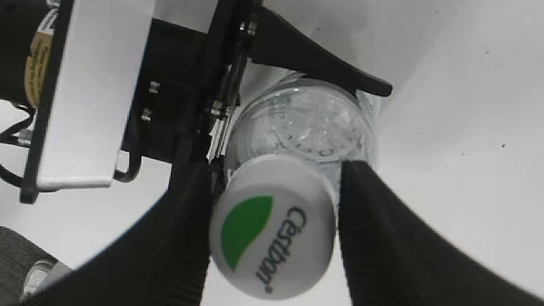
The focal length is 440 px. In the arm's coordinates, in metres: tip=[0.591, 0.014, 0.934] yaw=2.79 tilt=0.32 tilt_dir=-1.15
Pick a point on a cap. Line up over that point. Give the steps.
Cap: pixel (272, 237)
Going straight down, the gripper lands at: (277, 195)
Error right in the image ≈ 0.001 m
Error up in the image ≈ -0.007 m
Image right, in the arm's axes = (cos(yaw), sin(yaw)) = (cos(2.79), sin(2.79)) = (-0.939, 0.344)
Image up, in the arm's axes = (-sin(yaw), cos(yaw)) = (-0.344, -0.939)
Move = error right * image right + error up * image up = 0.001 * (-0.939, 0.344) + (-0.007) * (-0.344, -0.939) = (0.001, 0.007) m
New position = tip + move = (0.591, 0.014) + (0.001, 0.007) = (0.592, 0.021) m
Distance to move = sqrt(0.001^2 + 0.007^2) = 0.007 m
Lined up before moving (within 0.02 m)? 0.007 < 0.02, so yes
